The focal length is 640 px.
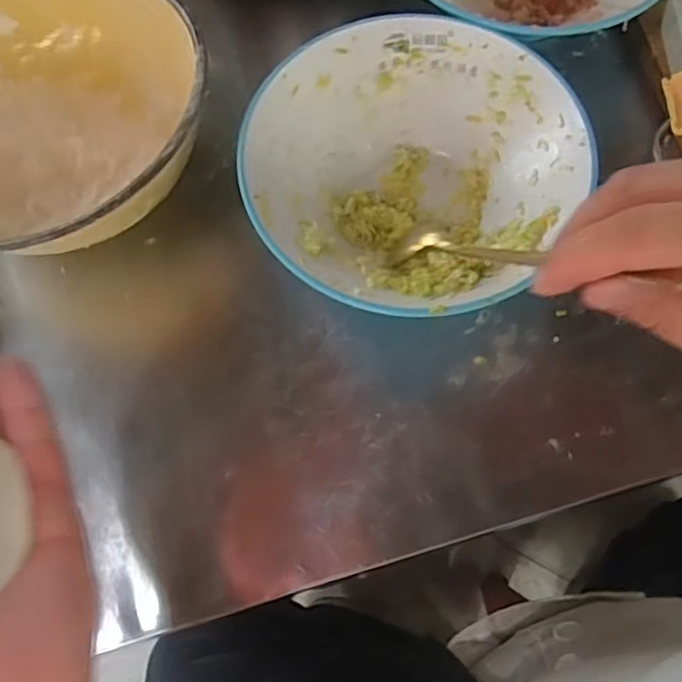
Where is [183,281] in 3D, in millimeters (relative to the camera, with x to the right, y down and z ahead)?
(-99, -38, 428)

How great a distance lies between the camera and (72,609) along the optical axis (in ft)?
0.809

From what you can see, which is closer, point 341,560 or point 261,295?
point 341,560

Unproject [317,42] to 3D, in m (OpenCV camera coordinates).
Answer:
(-0.012, -0.178, 0.390)

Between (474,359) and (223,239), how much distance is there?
18.3 cm

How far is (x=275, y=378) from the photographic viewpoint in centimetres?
39.4

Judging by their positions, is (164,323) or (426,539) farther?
(164,323)

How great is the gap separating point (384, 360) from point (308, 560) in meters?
0.122

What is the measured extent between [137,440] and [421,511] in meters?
0.170

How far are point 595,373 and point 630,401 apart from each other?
2.6 cm

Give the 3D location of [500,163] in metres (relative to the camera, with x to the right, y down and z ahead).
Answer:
(0.103, -0.112, 0.401)

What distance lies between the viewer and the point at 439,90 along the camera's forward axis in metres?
0.408

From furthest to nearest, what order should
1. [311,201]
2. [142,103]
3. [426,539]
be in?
[142,103], [311,201], [426,539]

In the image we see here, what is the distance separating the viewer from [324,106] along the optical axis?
1.317 ft

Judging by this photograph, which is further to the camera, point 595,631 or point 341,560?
point 595,631

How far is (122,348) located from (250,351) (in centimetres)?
7.8

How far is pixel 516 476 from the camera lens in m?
0.356

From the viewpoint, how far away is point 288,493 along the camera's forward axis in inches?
14.58

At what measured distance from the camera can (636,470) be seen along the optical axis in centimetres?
35.0

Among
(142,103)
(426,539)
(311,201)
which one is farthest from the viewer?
(142,103)

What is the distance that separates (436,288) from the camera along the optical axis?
33.8cm

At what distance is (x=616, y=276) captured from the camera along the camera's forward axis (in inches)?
8.89

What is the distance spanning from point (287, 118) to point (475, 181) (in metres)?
0.123
